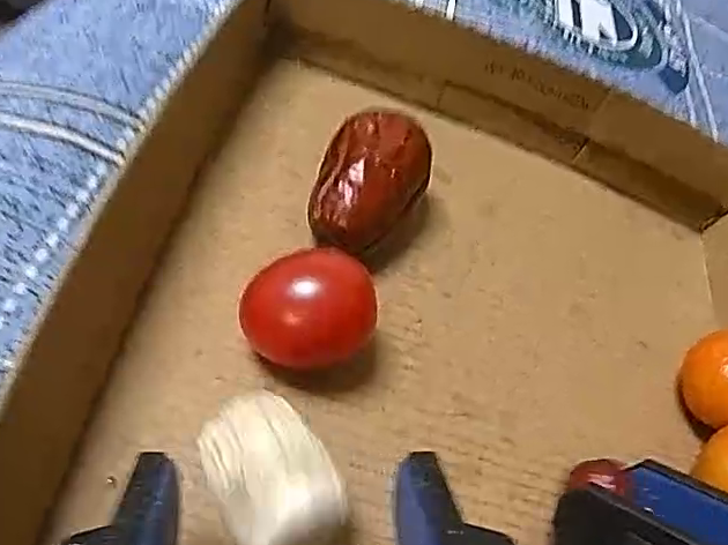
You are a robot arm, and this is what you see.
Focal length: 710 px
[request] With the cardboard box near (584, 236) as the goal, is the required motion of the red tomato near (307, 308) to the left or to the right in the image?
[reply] right
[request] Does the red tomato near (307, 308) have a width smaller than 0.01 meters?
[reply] No.
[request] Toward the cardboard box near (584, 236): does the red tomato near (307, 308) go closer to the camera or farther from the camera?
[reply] farther
